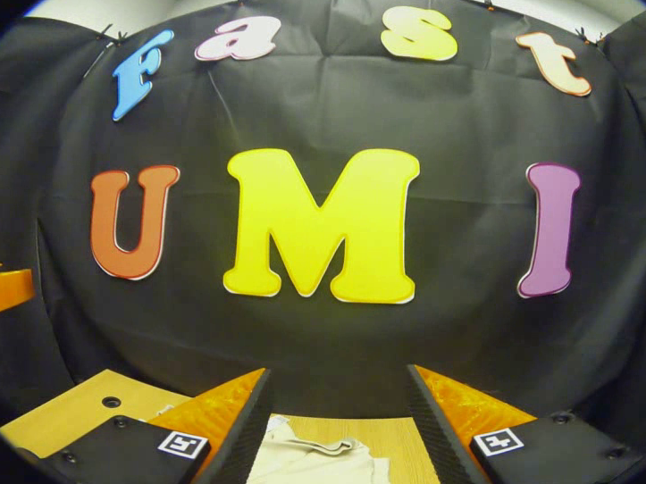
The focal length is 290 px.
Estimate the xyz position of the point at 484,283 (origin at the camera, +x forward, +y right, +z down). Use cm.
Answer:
(47.5, 30.4, 8.9)

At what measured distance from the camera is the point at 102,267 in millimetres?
569

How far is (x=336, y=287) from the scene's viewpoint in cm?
50.6

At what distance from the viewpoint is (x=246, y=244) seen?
52.1 centimetres

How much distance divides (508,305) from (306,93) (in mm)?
650

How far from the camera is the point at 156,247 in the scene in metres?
0.547

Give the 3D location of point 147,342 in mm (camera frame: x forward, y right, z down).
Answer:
(560, -428, 271)

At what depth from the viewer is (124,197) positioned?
55.5 cm

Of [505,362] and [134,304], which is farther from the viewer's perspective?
[134,304]

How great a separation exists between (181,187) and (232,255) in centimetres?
20.0

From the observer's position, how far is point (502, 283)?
1.544 ft

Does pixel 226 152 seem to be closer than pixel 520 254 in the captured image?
No

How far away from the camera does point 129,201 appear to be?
1.816ft

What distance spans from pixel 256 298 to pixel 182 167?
346 millimetres

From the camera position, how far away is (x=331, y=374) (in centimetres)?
52.5

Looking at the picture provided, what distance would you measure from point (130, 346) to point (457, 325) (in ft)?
2.534

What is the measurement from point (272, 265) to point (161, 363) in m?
0.424

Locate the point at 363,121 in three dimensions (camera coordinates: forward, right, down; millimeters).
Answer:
(515, 76, -268)

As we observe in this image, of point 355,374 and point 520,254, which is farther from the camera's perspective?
point 355,374

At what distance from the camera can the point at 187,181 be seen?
1.764 ft

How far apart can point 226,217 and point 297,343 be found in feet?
1.006
